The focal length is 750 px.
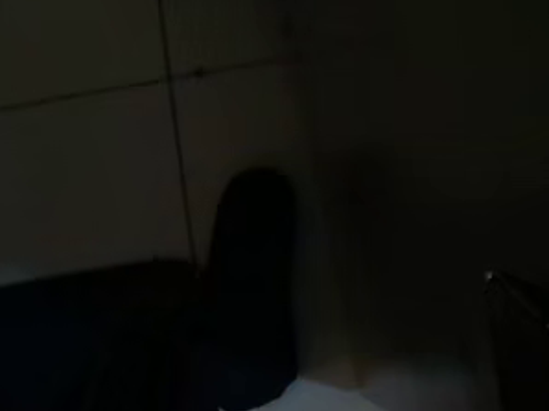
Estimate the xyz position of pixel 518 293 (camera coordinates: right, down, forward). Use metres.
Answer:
(0.031, 0.011, 0.095)

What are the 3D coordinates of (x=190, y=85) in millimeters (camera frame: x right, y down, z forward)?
(-83, -119, 741)

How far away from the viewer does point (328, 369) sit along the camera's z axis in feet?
2.201

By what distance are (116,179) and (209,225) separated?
0.102 meters

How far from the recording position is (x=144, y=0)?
766 millimetres

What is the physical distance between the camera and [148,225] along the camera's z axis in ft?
2.336

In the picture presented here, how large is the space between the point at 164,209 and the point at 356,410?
0.256 m

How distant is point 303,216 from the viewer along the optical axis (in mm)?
697

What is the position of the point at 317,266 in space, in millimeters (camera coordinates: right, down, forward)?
(40, 55, 690)

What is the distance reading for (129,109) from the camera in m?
0.740

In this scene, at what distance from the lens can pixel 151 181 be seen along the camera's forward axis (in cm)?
72.2

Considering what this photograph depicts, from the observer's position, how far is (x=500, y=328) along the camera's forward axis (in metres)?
0.101

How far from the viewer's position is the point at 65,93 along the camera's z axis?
749mm

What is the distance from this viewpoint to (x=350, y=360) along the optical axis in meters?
0.669
